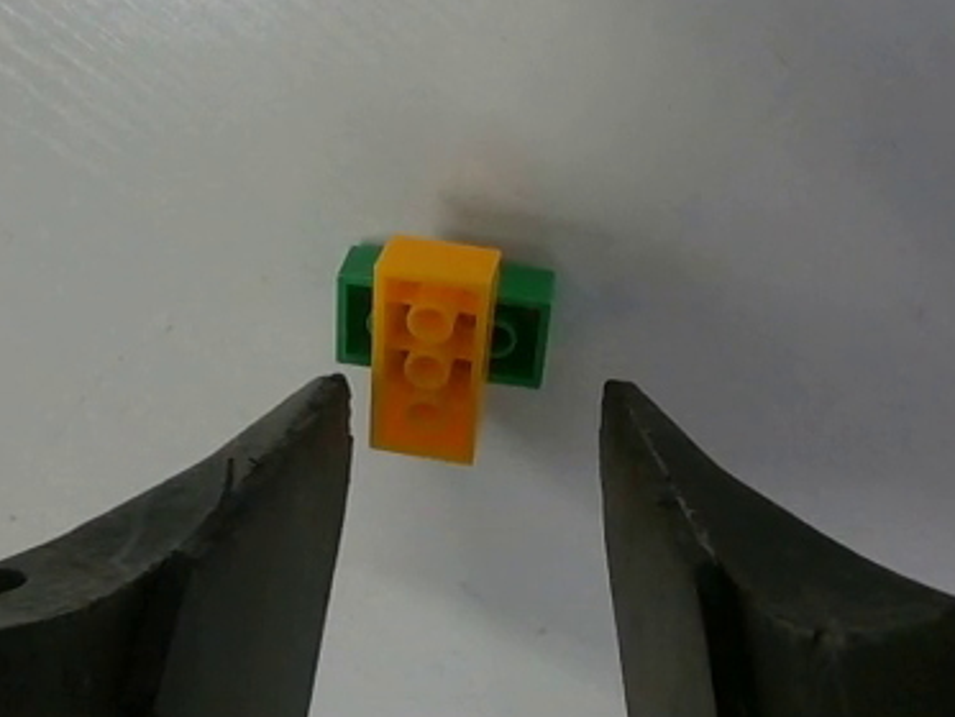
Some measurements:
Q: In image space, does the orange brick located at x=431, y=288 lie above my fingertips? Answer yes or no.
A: Yes.
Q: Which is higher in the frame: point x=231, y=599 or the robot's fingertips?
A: The robot's fingertips.
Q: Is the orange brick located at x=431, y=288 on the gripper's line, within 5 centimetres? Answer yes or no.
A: Yes.
